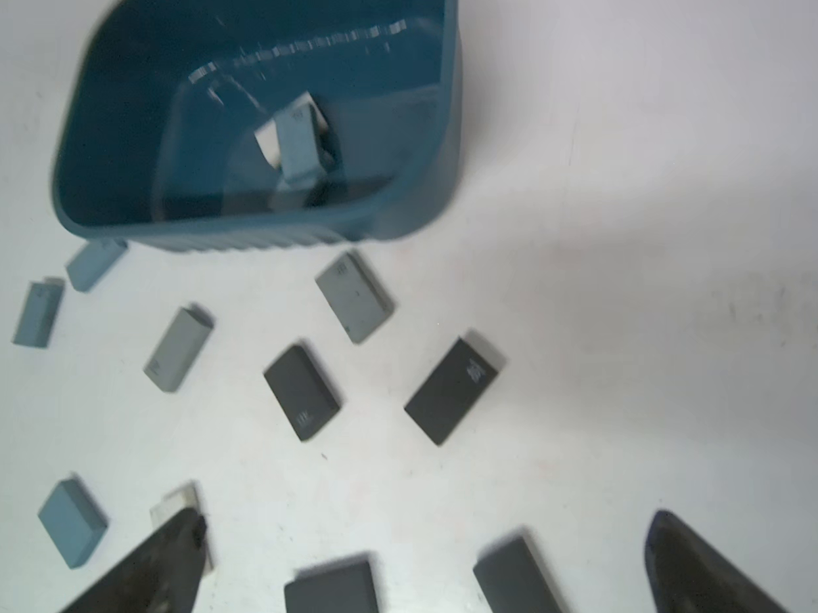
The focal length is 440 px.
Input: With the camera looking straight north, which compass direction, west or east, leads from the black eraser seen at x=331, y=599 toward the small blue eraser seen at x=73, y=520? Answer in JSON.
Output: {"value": "west"}
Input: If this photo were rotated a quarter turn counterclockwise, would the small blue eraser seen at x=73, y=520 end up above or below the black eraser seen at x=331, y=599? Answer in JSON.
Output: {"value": "below"}
